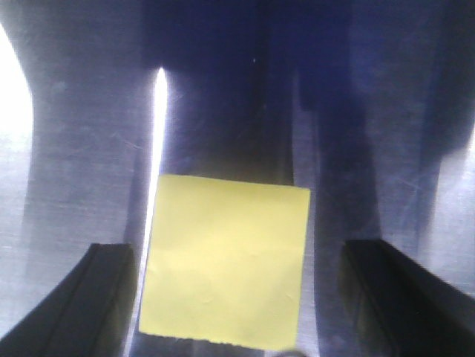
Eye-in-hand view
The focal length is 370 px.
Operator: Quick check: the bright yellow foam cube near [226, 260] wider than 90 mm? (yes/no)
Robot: No
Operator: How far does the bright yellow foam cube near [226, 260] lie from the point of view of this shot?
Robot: 14 cm
